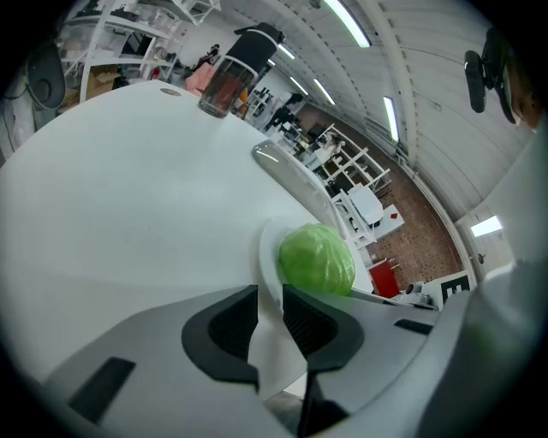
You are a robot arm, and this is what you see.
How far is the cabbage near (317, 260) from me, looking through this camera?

The depth of the cabbage near (317, 260) is 10.9cm.

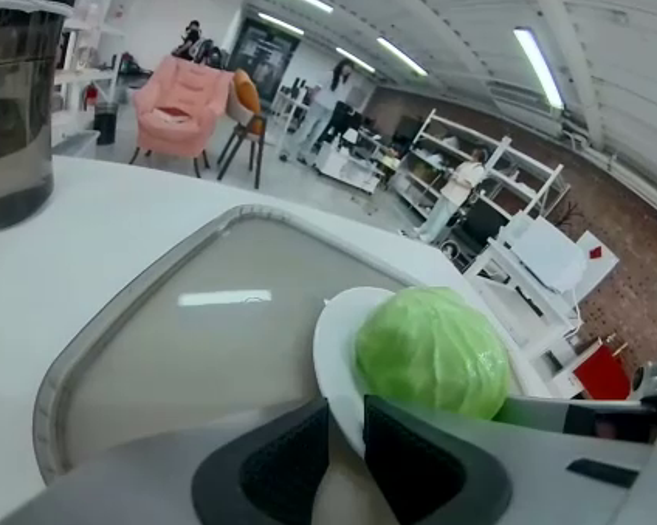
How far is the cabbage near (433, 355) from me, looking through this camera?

The depth of the cabbage near (433, 355) is 10.7cm.

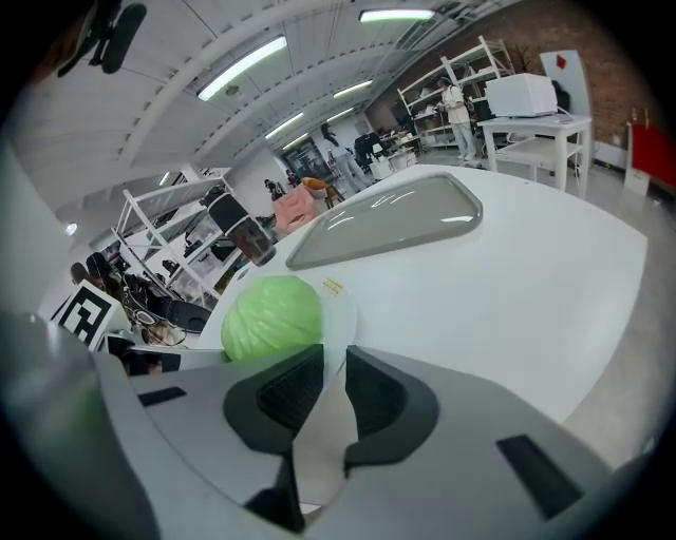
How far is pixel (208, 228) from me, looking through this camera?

The depth of pixel (208, 228) is 189.9cm.

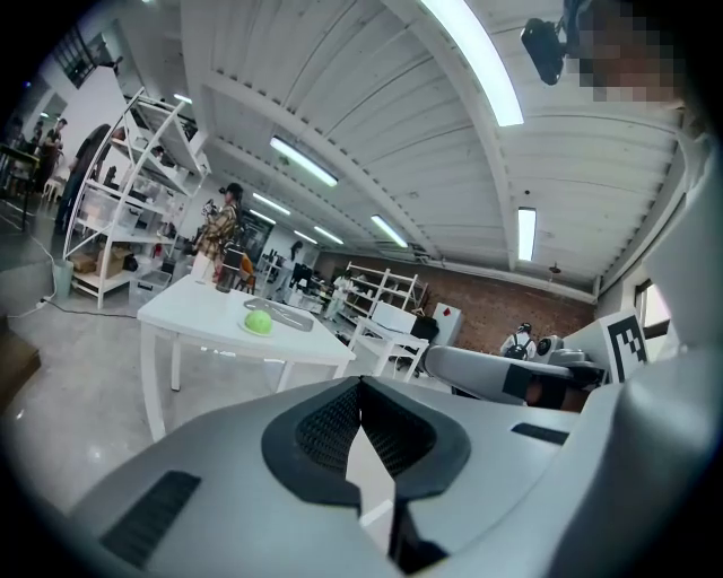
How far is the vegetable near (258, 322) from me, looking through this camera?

The depth of the vegetable near (258, 322) is 54.2cm.

